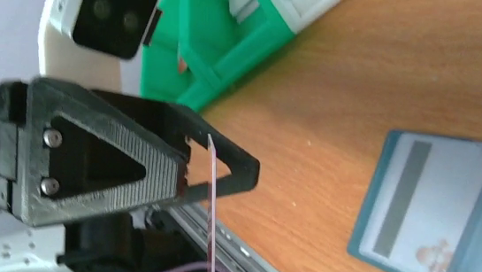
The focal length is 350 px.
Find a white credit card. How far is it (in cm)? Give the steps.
Position in the image: (435, 175)
Edge pixels: (396, 268), (451, 139)
Size in the image = √((451 - 396)² + (268 - 139)²) = 140 px
Real size ≈ 9.4 cm
Distance = focal length · real size / size in the image = 350 · 9.4 / 140 = 23.5 cm
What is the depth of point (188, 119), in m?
0.196
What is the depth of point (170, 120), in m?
0.206
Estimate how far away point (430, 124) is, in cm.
24.9
